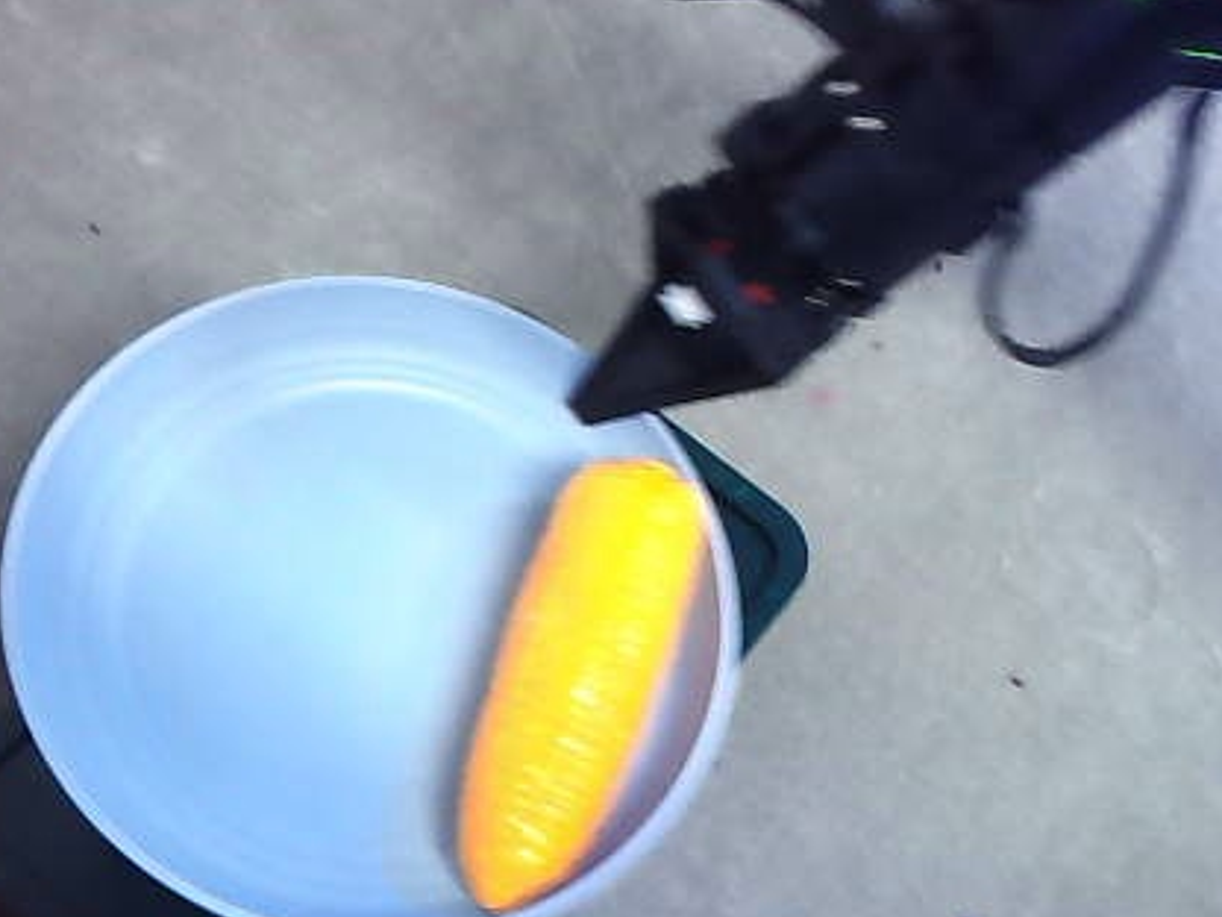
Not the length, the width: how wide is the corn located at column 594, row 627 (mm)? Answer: 49 millimeters.
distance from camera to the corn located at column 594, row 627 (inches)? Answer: 16.0 inches.
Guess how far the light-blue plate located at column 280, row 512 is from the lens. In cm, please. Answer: 43.5 centimeters.
